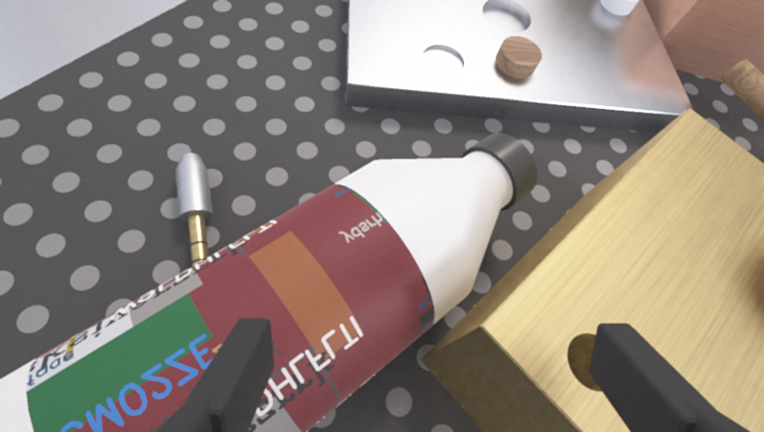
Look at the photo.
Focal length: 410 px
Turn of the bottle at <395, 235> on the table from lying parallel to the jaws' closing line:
40°
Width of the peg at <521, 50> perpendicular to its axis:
23 mm
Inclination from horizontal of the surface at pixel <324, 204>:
36°
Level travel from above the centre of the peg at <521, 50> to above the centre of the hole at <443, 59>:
41 mm
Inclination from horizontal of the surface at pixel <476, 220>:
42°
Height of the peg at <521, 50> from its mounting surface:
8 mm
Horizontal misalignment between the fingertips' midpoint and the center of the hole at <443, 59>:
162 mm
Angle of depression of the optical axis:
62°
